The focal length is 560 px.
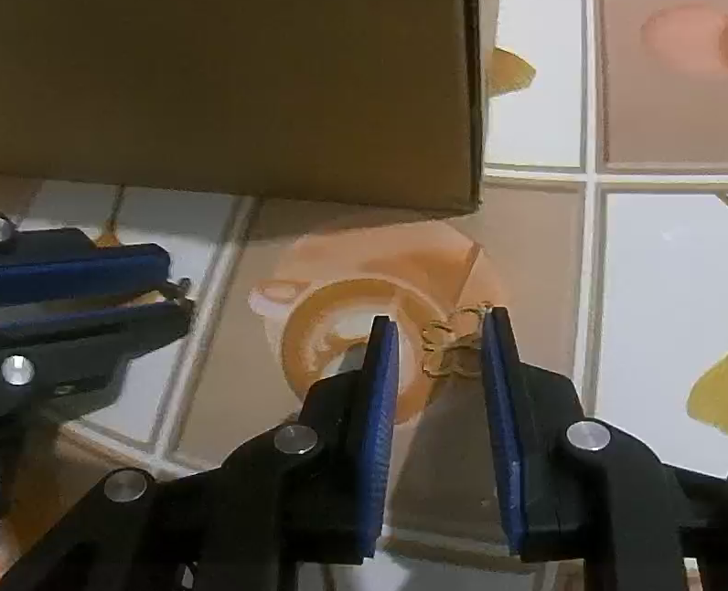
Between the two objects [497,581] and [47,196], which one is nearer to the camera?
[497,581]

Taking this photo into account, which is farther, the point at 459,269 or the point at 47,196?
the point at 47,196

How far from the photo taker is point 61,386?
11.8cm

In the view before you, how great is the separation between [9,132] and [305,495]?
16.2 centimetres

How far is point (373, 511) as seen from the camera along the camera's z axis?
0.261 ft

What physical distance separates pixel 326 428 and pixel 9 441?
7.4cm

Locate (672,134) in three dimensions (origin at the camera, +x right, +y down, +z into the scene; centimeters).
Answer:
(8.9, -4.4, 14.0)

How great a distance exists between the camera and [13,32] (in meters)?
0.112

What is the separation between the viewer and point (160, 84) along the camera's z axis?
0.123 meters

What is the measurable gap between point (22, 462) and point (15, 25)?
0.398ft

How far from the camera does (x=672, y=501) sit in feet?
0.214

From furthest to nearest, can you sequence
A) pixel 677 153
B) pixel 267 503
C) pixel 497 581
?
1. pixel 677 153
2. pixel 497 581
3. pixel 267 503

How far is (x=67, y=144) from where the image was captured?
6.32 inches

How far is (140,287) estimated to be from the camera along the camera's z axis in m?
0.154

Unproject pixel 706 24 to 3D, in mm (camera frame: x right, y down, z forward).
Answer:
(116, -90, 149)

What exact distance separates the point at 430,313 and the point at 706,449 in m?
0.075

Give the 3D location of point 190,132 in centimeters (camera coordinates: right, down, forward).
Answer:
(-4.7, -4.1, 14.0)

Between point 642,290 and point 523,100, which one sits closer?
point 642,290

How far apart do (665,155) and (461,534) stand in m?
0.114

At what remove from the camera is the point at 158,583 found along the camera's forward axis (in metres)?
0.067

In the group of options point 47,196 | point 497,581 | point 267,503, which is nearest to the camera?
point 267,503

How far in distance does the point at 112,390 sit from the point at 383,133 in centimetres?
10.3

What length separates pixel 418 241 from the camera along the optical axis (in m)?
0.149
